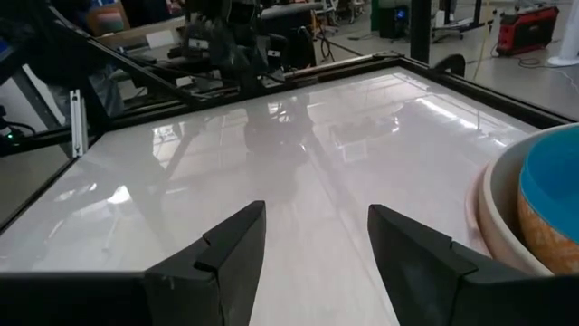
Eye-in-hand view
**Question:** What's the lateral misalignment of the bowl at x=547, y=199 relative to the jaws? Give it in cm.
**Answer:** Right: 11.6 cm

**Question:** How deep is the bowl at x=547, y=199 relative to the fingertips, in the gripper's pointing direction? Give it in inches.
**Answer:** 1.3 in

